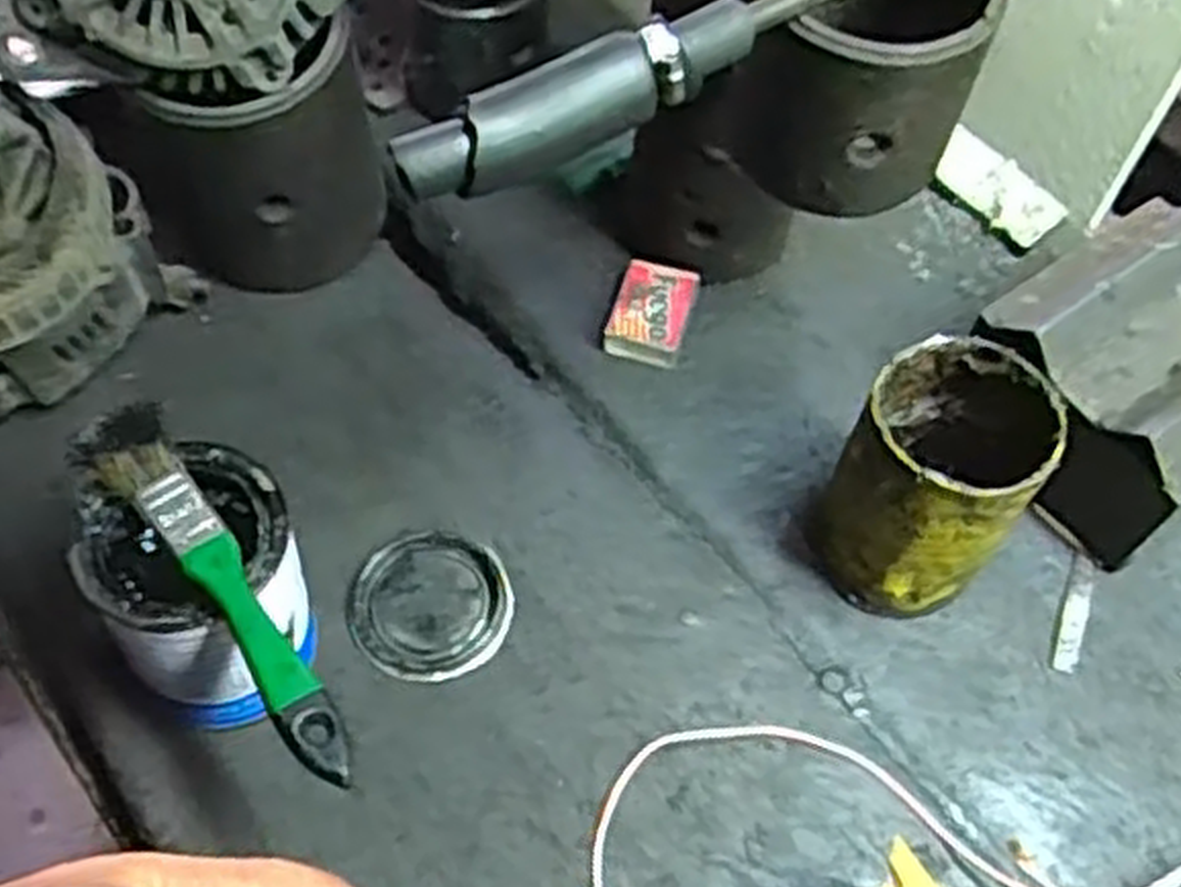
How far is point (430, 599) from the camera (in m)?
0.566
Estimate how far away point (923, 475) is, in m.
0.492
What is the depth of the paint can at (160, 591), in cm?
51.5
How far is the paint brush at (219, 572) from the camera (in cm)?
45.0
